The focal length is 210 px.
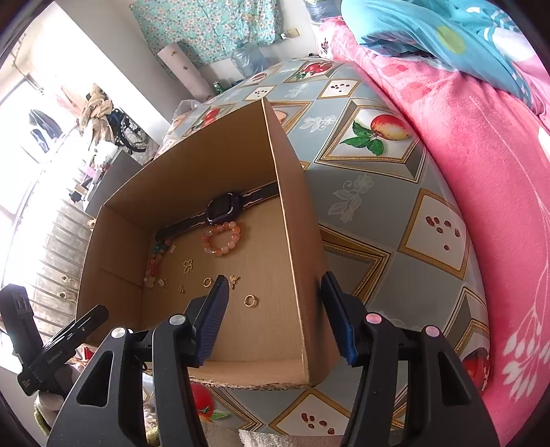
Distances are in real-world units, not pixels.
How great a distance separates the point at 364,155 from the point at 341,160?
30 millimetres

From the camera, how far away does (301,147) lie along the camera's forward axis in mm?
280

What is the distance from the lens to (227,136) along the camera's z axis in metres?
0.215

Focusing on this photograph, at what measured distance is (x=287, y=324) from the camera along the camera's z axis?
183 millimetres

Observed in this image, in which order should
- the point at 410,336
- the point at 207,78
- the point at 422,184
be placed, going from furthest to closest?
the point at 207,78
the point at 422,184
the point at 410,336

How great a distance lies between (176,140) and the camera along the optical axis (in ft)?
1.638

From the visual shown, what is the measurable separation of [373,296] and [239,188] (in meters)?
0.207

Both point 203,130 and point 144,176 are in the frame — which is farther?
point 144,176

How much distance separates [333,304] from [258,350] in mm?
130

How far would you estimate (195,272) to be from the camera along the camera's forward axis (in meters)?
0.259

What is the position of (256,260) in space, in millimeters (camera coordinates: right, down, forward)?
(-18, 36, 230)

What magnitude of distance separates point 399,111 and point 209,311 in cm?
33.6

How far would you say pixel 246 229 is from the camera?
25.4 cm

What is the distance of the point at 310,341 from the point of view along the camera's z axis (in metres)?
0.083

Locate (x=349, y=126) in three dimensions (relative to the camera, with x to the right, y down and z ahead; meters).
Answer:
(0.104, -0.137, 0.249)

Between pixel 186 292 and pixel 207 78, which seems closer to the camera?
pixel 186 292

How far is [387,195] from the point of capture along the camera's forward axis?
0.184 meters

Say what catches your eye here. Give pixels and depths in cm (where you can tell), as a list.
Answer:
- orange bracelet (222, 238)
- smartwatch (223, 208): 26.8 cm
- box (296, 213)
- pink blanket (481, 155)
- gold ring (250, 300)
